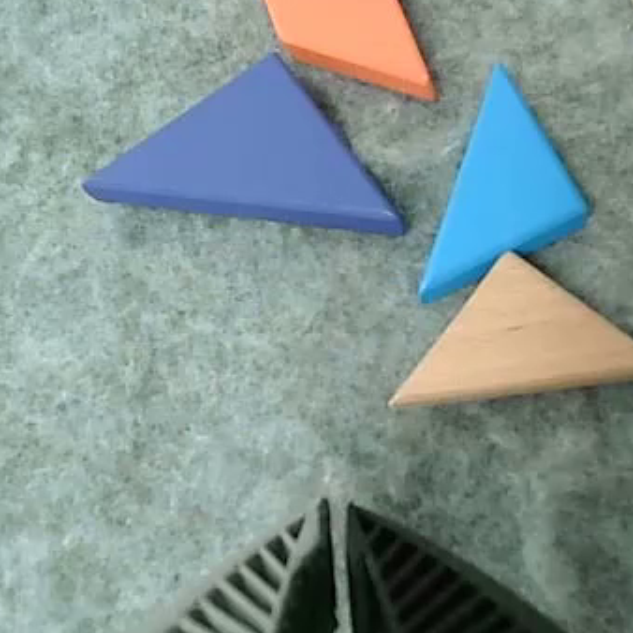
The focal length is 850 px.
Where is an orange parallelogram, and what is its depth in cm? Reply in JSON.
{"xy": [338, 10], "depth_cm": 16.8}
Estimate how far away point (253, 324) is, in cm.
16.1
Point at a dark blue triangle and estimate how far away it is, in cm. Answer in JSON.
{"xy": [253, 148], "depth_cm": 16.0}
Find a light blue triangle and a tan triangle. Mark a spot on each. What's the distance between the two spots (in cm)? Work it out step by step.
Light blue triangle: pixel (508, 184), depth ~ 15.2 cm
Tan triangle: pixel (527, 341), depth ~ 14.4 cm
Offset across the image ~ 2.8 cm
Depth offset = 15.2 - 14.4 = 0.8 cm
Total distance = sqrt(offset across the image**2 + depth offset**2) = sqrt(2.8**2 + 0.8**2) = 2.9 cm
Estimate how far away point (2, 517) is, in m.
0.162
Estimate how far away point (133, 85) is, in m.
0.178
